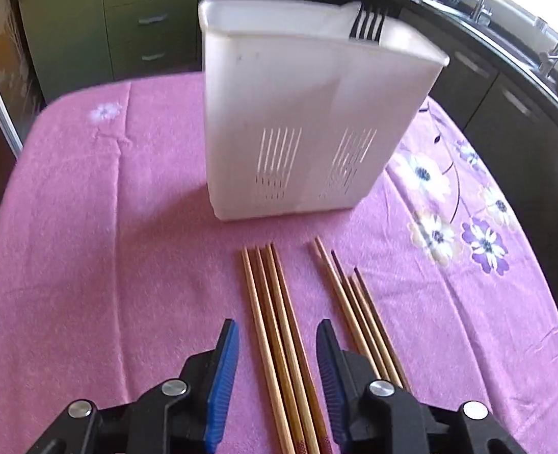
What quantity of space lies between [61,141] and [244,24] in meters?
0.252

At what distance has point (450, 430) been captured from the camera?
0.196 ft

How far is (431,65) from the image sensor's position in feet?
0.495

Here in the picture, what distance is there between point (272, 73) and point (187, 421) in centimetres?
14.9

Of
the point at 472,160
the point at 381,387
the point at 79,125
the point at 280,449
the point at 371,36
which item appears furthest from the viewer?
the point at 472,160

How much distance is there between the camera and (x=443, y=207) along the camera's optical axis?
12.02 inches

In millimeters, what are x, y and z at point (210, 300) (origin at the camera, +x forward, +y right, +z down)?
(214, -48, 52)

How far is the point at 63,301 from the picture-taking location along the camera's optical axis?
0.191 m

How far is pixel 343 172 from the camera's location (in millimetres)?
228

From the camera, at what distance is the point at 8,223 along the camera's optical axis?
0.711 feet

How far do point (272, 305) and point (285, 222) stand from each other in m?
0.074

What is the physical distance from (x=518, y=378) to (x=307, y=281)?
231 millimetres

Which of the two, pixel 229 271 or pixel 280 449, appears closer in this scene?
pixel 280 449

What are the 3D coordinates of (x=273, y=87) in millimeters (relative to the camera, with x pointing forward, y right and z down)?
(151, -2, -72)

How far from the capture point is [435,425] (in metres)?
0.062

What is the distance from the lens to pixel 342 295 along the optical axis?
227mm

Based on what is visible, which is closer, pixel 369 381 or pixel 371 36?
pixel 369 381

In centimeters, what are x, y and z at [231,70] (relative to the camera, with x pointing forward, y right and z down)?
(13.7, -2.3, -7.6)

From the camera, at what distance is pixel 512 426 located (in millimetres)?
179

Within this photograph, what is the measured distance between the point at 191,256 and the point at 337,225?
12.5 cm

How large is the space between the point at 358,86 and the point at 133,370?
224 millimetres

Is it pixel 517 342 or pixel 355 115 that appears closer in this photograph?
pixel 355 115

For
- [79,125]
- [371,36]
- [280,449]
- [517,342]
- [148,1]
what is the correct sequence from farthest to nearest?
[148,1] > [79,125] > [517,342] > [371,36] > [280,449]
